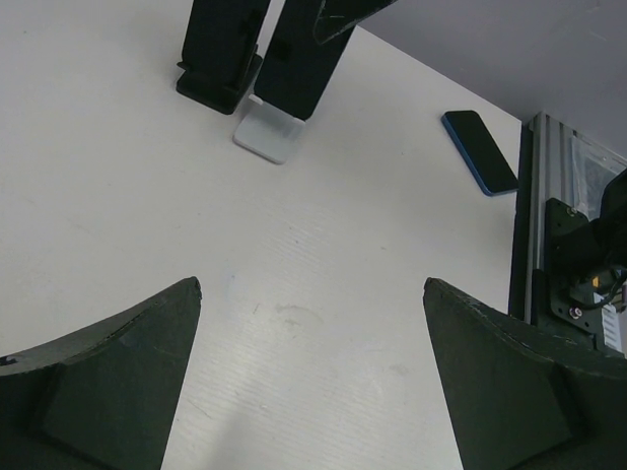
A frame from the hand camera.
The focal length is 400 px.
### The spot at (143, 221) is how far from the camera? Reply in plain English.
The distance from the camera to the spot at (143, 221) is 37.0 centimetres.

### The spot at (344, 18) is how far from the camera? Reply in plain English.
The distance from the camera to the spot at (344, 18) is 33.4 centimetres.

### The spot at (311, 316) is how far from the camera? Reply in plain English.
The distance from the camera to the spot at (311, 316) is 38.1 centimetres.

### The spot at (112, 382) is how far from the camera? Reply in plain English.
The distance from the camera to the spot at (112, 382) is 8.6 centimetres.

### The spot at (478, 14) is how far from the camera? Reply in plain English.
The distance from the camera to the spot at (478, 14) is 62.3 centimetres.

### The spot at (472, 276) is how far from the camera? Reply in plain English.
The distance from the camera to the spot at (472, 276) is 47.3 centimetres.

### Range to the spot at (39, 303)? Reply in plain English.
The depth of the spot at (39, 303) is 30.9 centimetres.

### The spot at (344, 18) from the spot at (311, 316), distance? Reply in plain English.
A straight line from the spot at (344, 18) to the spot at (311, 316) would be 26.4 centimetres long.

